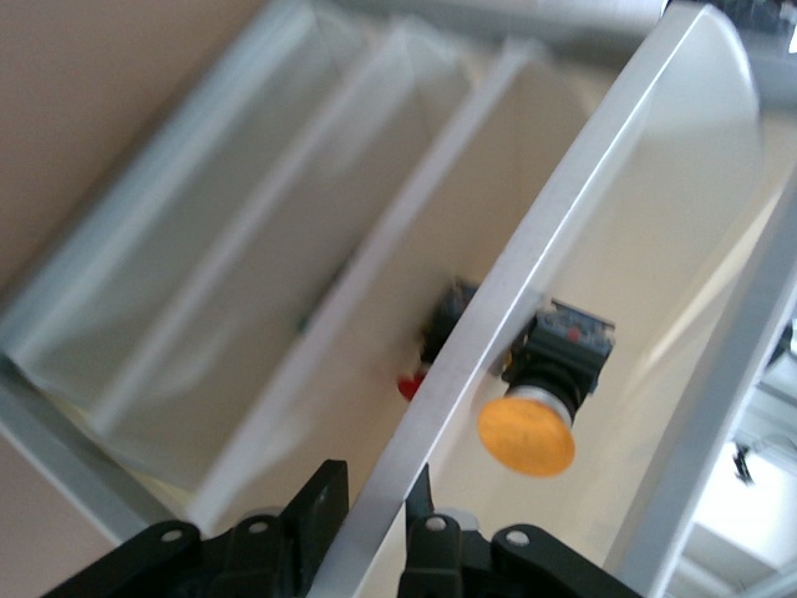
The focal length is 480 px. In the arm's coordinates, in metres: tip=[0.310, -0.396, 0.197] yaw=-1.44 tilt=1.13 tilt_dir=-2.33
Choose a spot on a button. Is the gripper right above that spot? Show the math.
Button: pixel (529, 429)
Going straight down, the gripper lands at: (81, 266)
Gap right in the image ~ 0.052 m
Gap up in the image ~ -0.003 m
Image right, in the arm's axes = (cos(yaw), sin(yaw)) = (cos(-1.44), sin(-1.44)) = (0.130, -0.991)
Image up, in the arm's axes = (-sin(yaw), cos(yaw)) = (0.991, 0.130)
Move = gap right * image right + gap up * image up = 0.052 * (0.130, -0.991) + (-0.003) * (0.991, 0.130) = (0.004, -0.052) m
Goal = tip + move = (0.310, -0.396) + (0.004, -0.052) = (0.314, -0.448) m
Length of the move = sqrt(0.004**2 + (-0.052)**2) = 0.052 m
Lined up (within 0.02 m)? 0.052 >= 0.02, so no
